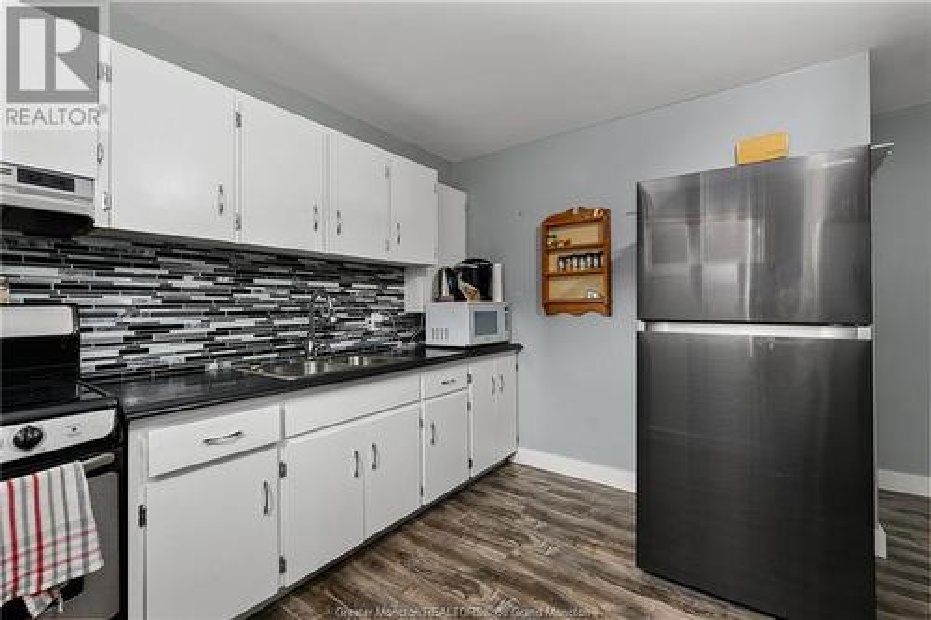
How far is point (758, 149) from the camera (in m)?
2.169
